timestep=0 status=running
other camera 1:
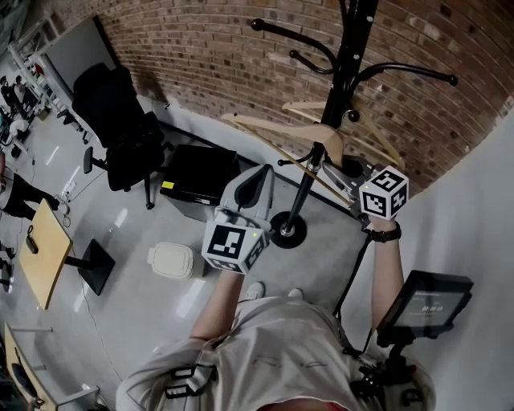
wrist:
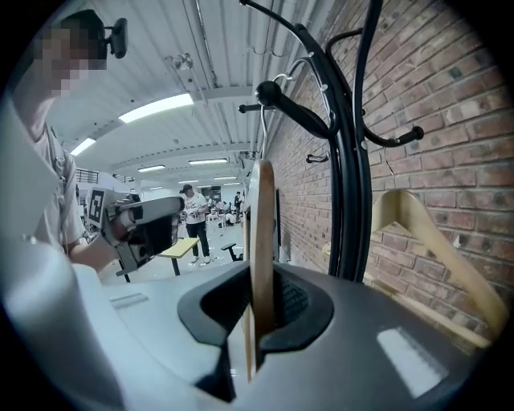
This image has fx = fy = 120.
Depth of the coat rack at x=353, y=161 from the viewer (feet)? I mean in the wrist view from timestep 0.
0.4
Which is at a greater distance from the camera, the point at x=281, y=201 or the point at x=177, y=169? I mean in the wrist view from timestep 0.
point at x=177, y=169
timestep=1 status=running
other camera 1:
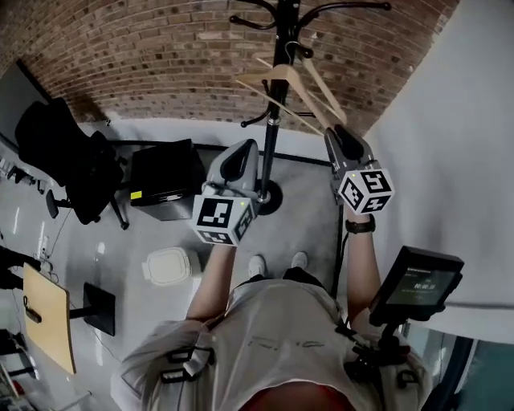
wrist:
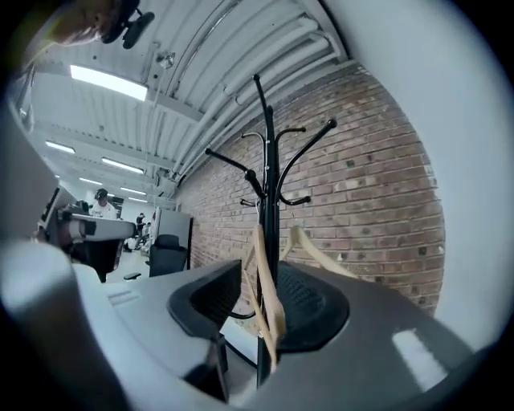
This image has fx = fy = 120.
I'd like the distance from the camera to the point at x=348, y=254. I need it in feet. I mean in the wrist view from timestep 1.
1.5
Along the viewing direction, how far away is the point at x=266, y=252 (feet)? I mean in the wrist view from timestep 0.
0.3
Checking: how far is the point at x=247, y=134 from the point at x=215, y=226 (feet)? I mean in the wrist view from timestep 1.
3.6
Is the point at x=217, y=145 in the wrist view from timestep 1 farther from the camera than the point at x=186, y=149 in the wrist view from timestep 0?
No.
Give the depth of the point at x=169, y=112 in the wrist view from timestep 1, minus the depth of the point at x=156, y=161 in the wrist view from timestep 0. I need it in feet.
-6.3
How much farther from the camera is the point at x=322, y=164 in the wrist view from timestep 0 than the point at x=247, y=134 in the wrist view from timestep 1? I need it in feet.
1.1
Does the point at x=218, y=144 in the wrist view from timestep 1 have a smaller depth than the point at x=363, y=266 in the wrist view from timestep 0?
No.
